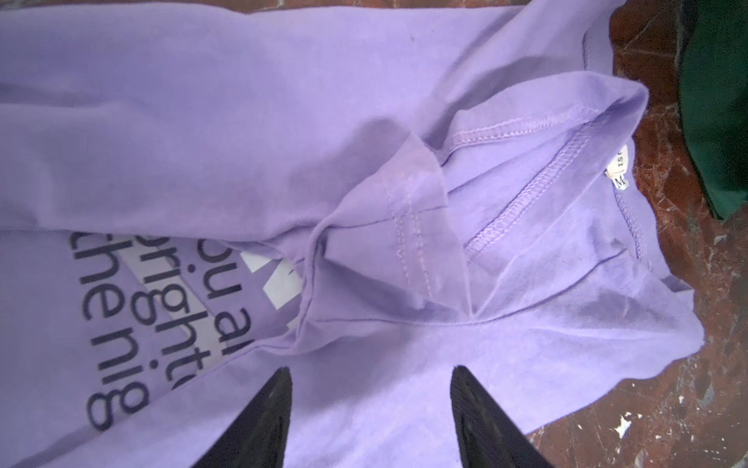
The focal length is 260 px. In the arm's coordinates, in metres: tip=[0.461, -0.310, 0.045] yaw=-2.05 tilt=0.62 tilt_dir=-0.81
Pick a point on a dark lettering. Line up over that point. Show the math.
Dark lettering: at (115, 340)
Spot straight below the gripper: (359, 364)
Error right in the image ≈ -0.096 m
Error up in the image ≈ 0.013 m
Image right, in the arm's axes = (cos(yaw), sin(yaw)) = (cos(-2.05), sin(-2.05)) = (-0.461, -0.887)
Image up, in the arm's axes = (-sin(yaw), cos(yaw)) = (0.887, -0.461)
Move = error right * image right + error up * image up = -0.096 * (-0.461, -0.887) + 0.013 * (0.887, -0.461) = (0.056, 0.079) m
Goal = tip + move = (0.461, -0.310) + (0.056, 0.079) = (0.517, -0.231) m
Length of the move = sqrt(0.056^2 + 0.079^2) = 0.097 m
Lined up before moving (within 0.02 m)? 0.097 >= 0.02, so no
